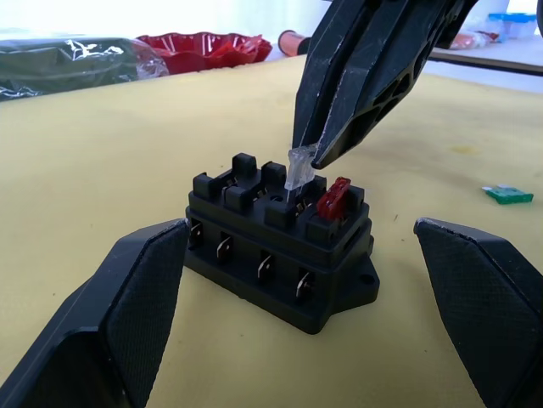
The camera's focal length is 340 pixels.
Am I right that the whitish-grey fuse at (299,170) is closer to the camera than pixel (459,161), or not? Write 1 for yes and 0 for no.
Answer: 1
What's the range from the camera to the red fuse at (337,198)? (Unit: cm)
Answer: 10.7
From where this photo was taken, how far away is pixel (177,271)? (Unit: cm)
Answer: 9.6
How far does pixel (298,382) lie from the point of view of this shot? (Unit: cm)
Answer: 9.3
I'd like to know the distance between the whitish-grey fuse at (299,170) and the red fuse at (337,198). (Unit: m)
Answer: 0.017
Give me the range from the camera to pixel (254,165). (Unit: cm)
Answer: 13.6
